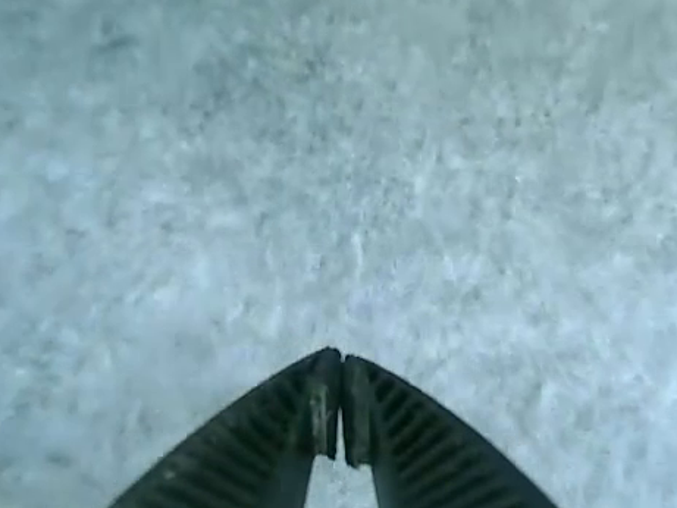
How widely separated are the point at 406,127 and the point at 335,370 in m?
0.062

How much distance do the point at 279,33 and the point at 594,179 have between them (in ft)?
0.267

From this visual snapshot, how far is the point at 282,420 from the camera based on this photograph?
0.109 meters

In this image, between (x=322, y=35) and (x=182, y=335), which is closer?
(x=322, y=35)

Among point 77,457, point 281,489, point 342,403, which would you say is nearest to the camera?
point 281,489

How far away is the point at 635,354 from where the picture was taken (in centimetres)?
16.8

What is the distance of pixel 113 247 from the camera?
0.172 meters

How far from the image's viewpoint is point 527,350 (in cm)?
17.1

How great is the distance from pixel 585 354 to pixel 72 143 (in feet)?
0.455

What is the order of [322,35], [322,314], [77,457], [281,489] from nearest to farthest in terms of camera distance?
[281,489]
[322,35]
[322,314]
[77,457]

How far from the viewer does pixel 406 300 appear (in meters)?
0.169

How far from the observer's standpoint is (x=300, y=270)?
0.170 m

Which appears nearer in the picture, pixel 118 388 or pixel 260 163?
pixel 260 163

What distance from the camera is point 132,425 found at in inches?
7.45

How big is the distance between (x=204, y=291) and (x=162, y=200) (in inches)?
1.00

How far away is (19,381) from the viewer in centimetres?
18.8

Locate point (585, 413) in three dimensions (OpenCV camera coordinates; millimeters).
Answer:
(67, 43, 175)

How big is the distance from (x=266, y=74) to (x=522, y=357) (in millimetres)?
96

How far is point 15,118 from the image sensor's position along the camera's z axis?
0.538 ft

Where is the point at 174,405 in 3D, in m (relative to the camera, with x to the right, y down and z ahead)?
(-0.045, 0.042, 0.186)

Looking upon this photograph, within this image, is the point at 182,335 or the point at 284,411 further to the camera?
the point at 182,335

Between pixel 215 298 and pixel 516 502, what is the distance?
0.345ft

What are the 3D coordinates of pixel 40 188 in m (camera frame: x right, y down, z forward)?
(-0.073, -0.016, 0.169)
